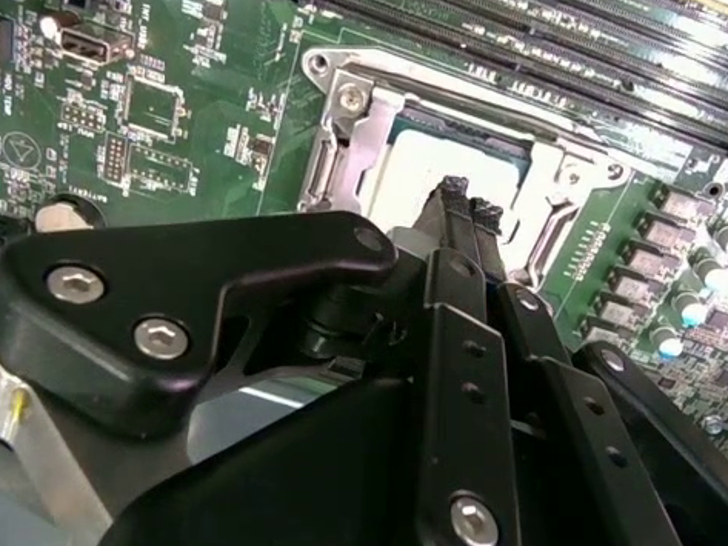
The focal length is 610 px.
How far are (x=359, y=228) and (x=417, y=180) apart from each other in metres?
0.07

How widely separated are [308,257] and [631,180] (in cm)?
12.5

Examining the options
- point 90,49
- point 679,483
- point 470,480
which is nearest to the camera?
point 470,480

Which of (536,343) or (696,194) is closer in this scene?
(536,343)

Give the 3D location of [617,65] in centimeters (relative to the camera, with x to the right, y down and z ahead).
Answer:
(7.1, -5.8, 16.4)

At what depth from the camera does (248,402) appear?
222 mm

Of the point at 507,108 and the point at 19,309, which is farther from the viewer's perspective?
the point at 507,108

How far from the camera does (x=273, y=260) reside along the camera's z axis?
9.5cm

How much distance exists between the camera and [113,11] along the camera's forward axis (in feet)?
0.58

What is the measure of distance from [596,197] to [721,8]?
0.06 meters

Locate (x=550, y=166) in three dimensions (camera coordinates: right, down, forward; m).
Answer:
(0.055, -0.031, 0.176)

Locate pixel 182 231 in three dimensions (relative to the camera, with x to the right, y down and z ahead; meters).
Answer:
(-0.027, -0.006, 0.092)

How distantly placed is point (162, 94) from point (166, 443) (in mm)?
141

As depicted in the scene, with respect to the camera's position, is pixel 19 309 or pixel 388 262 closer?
pixel 19 309

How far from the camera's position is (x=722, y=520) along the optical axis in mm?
88

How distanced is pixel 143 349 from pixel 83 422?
0.01 metres

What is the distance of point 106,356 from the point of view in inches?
2.71

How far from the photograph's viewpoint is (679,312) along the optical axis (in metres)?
0.19

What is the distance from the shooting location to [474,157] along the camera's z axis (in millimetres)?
176

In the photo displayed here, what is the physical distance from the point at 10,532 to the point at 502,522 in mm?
152

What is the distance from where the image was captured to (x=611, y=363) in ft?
0.37

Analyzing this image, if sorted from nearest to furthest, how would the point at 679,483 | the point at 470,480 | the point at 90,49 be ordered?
the point at 470,480 < the point at 679,483 < the point at 90,49

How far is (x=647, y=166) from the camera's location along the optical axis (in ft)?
0.59
